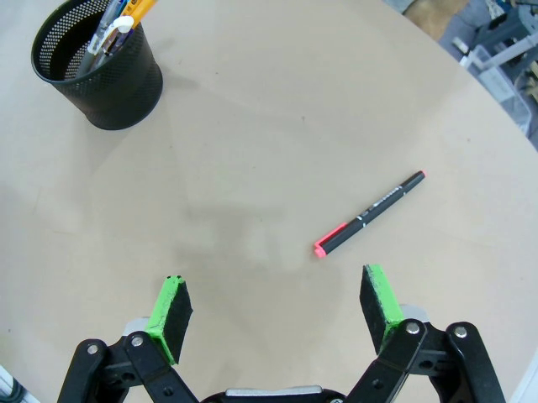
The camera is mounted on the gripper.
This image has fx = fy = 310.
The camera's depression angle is 80°.
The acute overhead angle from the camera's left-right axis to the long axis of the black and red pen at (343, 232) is 34°.
